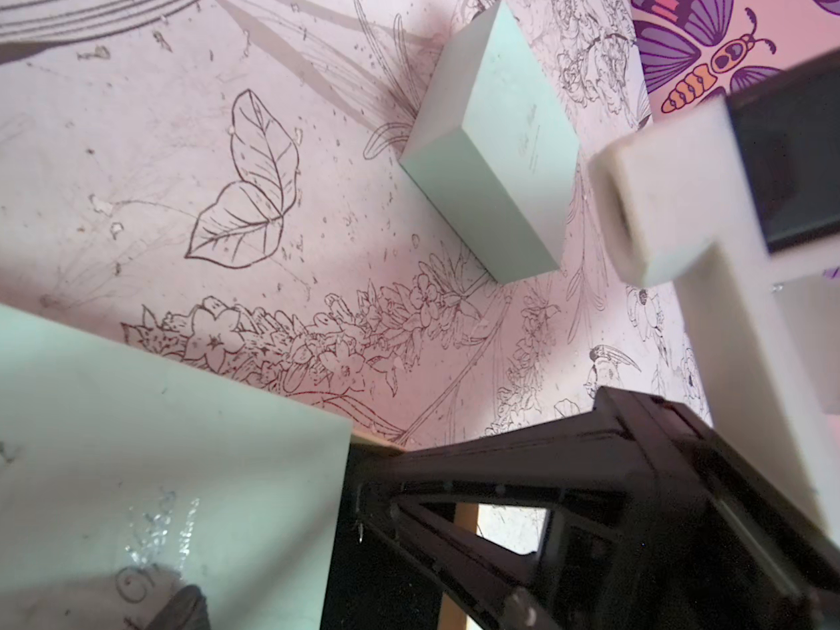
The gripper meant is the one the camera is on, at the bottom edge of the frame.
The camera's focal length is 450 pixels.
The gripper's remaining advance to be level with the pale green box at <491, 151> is 153 mm.
